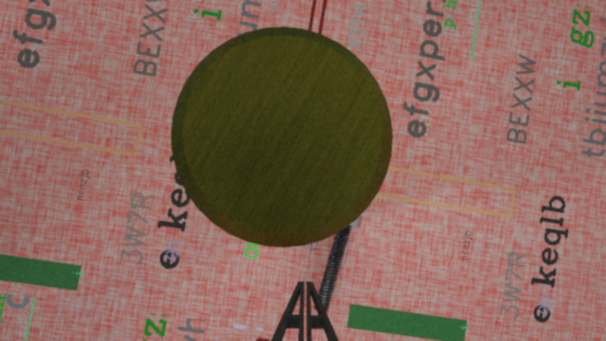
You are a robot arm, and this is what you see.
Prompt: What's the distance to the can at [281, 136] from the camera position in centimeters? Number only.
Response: 6.6

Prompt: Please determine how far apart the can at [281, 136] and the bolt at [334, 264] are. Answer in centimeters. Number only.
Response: 14.1

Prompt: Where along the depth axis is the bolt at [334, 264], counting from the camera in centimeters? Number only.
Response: 18.8

